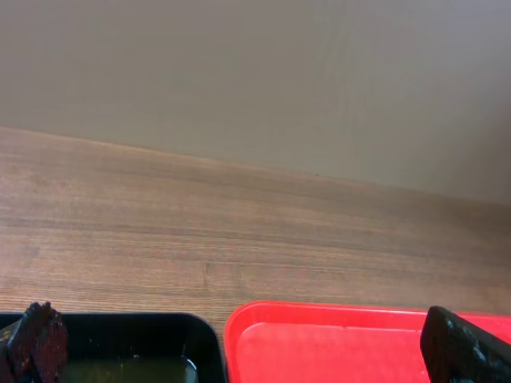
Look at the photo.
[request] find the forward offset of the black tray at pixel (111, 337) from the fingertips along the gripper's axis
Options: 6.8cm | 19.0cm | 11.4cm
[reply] 11.4cm
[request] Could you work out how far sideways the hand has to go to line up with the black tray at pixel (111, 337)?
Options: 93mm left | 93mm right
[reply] 93mm left
